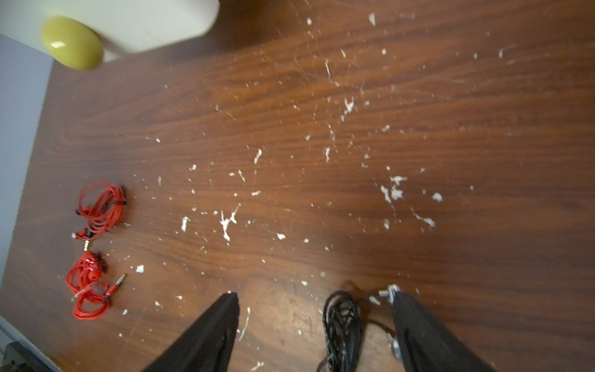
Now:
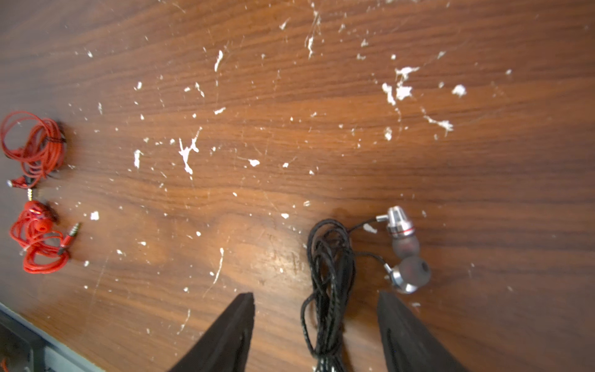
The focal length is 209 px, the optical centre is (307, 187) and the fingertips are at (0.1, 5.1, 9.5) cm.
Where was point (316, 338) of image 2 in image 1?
out of view
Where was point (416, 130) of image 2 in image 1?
[407, 223]
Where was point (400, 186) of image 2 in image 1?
[397, 266]
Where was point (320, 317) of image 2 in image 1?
out of view
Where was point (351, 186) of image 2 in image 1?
[359, 263]
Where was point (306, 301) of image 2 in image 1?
[320, 364]
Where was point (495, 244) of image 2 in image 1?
[477, 322]
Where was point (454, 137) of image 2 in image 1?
[436, 231]
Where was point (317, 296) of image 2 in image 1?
[331, 360]
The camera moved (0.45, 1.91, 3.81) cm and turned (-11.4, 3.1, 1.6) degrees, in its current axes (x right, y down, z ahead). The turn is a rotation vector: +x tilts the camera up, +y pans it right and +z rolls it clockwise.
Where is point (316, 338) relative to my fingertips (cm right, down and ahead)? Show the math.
In image 1: out of view, so can't triangulate
Estimated depth ≈ 10.7 cm
Right of the camera ≈ 0.5 cm
Down from the camera ≈ 7.2 cm
From the fingertips = (right, down, depth) - fingertips = (0.5, 7.2, 10.7) - (0.1, 5.1, 9.5) = (0.4, 2.1, 1.2) cm
Is that point where the fingertips would close? no
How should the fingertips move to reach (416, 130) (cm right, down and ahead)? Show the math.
In image 1: (407, 223)
Lens distortion: small, but non-square pixels can throw off triangulation
Estimated depth ≈ 10.3 cm
Right of the camera ≈ 5.4 cm
Down from the camera ≈ -2.6 cm
From the fingertips = (right, down, depth) - fingertips = (5.4, -2.6, 10.3) - (0.1, 5.1, 9.5) = (5.3, -7.7, 0.8) cm
Is that point where the fingertips would close? no
